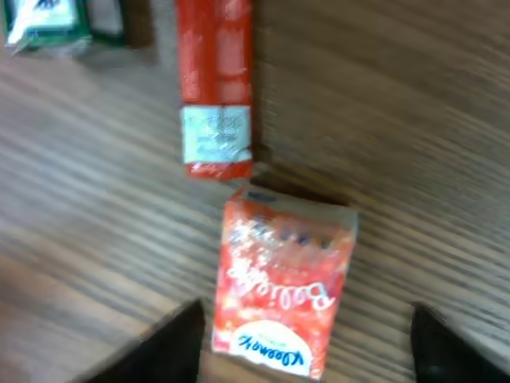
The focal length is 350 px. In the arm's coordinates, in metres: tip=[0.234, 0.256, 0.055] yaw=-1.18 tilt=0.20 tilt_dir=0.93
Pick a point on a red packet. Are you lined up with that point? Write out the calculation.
Red packet: pixel (284, 281)
Spot straight below the gripper: (316, 260)
Offset right in the image ≈ -0.013 m
Offset up in the image ≈ -0.010 m
Image right, in the arm's axes = (cos(yaw), sin(yaw)) = (cos(-1.18), sin(-1.18)) = (0.381, -0.925)
Image up, in the arm's axes = (-sin(yaw), cos(yaw)) = (0.925, 0.381)
Move = offset right × image right + offset up × image up = -0.013 × (0.381, -0.925) + (-0.010) × (0.925, 0.381) = (-0.014, 0.008) m
New position = tip + move = (0.234, 0.256) + (-0.014, 0.008) = (0.220, 0.264) m
Length of the move = √((-0.014)² + 0.008²) = 0.016 m
Lined up (within 0.02 m)? 0.016 < 0.02, so yes
